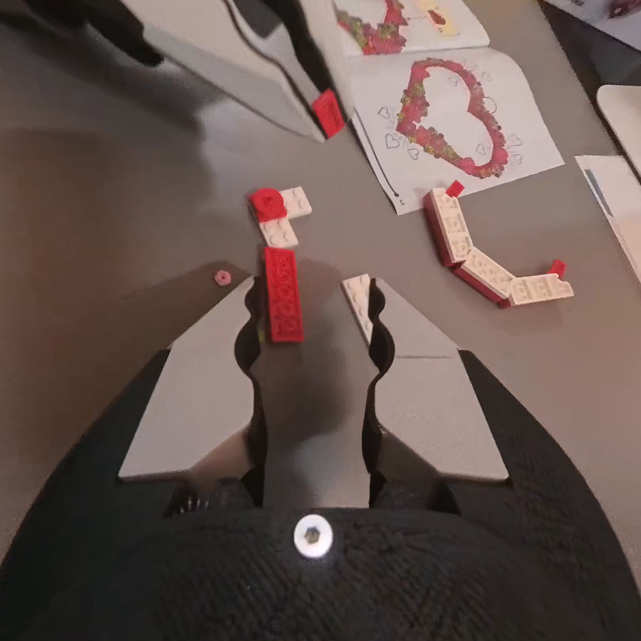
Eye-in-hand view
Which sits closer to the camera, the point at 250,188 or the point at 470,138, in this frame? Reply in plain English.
Of the two, the point at 250,188 and the point at 470,138, the one nearest the camera is the point at 250,188.

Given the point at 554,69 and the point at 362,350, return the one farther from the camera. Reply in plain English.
From the camera's viewpoint, the farther of the point at 554,69 and the point at 362,350 is the point at 554,69.

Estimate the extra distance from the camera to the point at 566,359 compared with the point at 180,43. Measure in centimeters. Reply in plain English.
The depth of the point at 566,359 minus the depth of the point at 180,43 comes out to 10.5cm.

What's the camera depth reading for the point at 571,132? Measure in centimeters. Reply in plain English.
The point at 571,132 sits 27.2cm from the camera.

